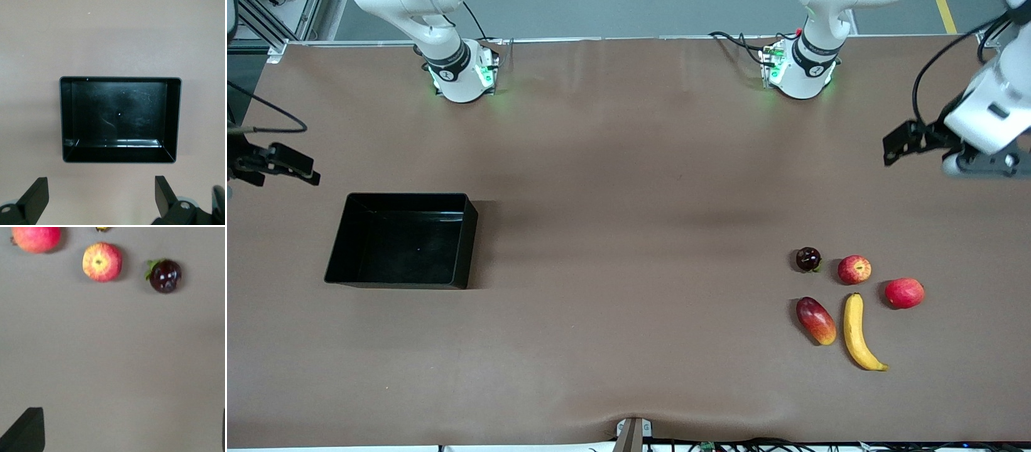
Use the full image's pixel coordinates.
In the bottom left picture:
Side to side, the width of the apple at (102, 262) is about 0.066 metres.
